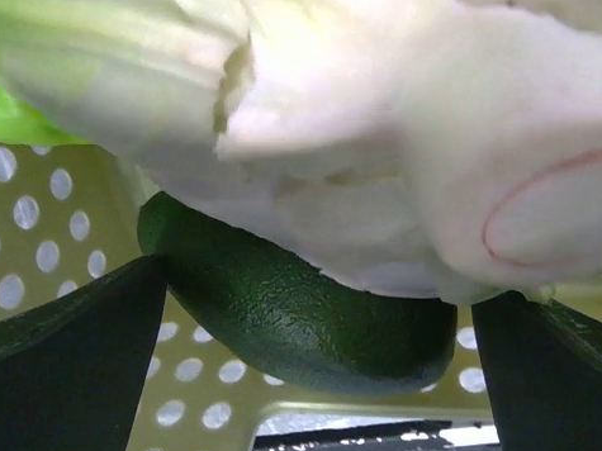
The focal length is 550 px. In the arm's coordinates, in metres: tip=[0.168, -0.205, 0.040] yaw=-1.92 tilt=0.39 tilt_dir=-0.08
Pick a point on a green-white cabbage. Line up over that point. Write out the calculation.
Green-white cabbage: at (450, 86)
Where the gripper would land: (317, 269)
Offset right in the image ≈ 0.024 m
Offset up in the image ≈ 0.071 m
Image right, in the arm's axes = (cos(yaw), sin(yaw)) = (cos(-1.92), sin(-1.92)) = (-0.342, -0.940)
Image up, in the arm's axes = (-sin(yaw), cos(yaw)) = (0.940, -0.342)
Move = offset right × image right + offset up × image up = 0.024 × (-0.342, -0.940) + 0.071 × (0.940, -0.342) = (0.059, -0.047) m
Target = tip + move = (0.168, -0.205) + (0.059, -0.047) = (0.227, -0.252) m
Distance to move = √(0.059² + (-0.047)²) = 0.075 m
Already lined up (within 0.02 m)? 0.075 ≥ 0.02, so no
